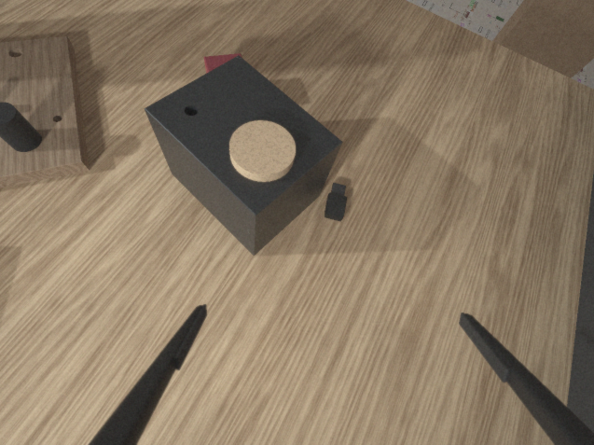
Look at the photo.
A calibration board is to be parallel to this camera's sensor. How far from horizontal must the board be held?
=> approx. 25 deg
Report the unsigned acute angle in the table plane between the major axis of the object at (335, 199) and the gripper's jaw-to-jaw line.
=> approx. 80 deg
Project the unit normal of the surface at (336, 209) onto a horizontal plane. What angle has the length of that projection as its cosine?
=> approx. 89 deg
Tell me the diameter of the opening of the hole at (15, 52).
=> approx. 1 cm
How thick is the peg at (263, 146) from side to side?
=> approx. 4 cm
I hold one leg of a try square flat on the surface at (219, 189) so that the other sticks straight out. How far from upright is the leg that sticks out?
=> approx. 90 deg
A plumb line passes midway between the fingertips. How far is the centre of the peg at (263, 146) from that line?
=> approx. 11 cm
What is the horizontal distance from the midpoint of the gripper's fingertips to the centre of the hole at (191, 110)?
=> approx. 15 cm
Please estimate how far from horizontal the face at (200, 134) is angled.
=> approx. 0 deg
